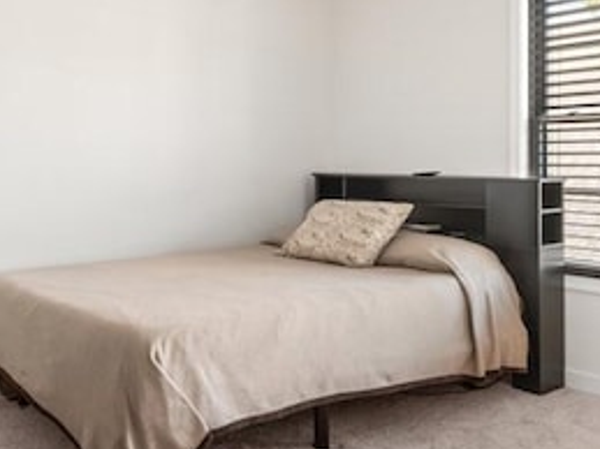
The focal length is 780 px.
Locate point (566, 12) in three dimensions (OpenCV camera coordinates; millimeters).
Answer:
(1316, -1054, 3862)

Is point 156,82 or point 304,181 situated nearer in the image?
point 156,82

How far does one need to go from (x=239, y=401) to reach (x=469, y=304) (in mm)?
1229

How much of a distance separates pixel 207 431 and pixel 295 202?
2.66 metres

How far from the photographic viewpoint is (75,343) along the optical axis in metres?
2.62

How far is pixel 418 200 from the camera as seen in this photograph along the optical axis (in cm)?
426

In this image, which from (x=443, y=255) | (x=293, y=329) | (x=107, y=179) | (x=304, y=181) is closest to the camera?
(x=293, y=329)

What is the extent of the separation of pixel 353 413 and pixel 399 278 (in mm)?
650

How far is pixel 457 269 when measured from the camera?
3406 mm

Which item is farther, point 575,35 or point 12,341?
point 575,35

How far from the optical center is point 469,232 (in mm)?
4025

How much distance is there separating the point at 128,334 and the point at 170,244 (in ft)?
6.43

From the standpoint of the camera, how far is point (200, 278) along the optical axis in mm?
3318

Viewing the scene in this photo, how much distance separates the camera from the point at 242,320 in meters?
2.64

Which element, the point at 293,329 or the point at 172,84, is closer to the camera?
the point at 293,329

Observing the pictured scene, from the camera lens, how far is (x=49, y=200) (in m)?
3.88

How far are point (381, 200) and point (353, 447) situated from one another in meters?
1.75

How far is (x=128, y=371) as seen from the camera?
7.74ft

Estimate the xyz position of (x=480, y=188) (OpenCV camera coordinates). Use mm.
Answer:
(902, -184, 3930)

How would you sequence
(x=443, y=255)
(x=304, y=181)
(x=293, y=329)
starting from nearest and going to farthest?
1. (x=293, y=329)
2. (x=443, y=255)
3. (x=304, y=181)

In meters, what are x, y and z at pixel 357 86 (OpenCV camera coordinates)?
(0.36, -0.87, 4.89)

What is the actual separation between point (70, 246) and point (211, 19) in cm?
155

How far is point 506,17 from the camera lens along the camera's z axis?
4004mm
